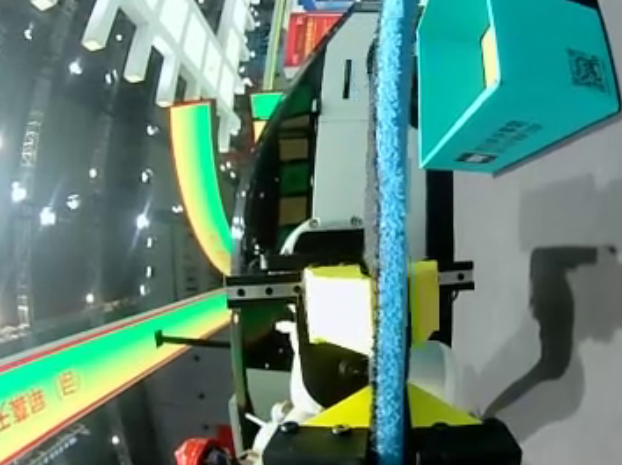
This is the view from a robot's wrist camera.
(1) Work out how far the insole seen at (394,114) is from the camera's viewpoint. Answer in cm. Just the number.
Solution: 7.8
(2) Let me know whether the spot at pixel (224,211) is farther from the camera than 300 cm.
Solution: Yes
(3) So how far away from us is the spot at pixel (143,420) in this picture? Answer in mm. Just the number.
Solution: 6099
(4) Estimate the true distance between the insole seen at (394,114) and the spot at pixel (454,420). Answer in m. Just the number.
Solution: 0.076
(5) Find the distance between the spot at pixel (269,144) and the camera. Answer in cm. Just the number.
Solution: 270.5
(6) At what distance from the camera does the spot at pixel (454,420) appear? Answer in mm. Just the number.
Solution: 81
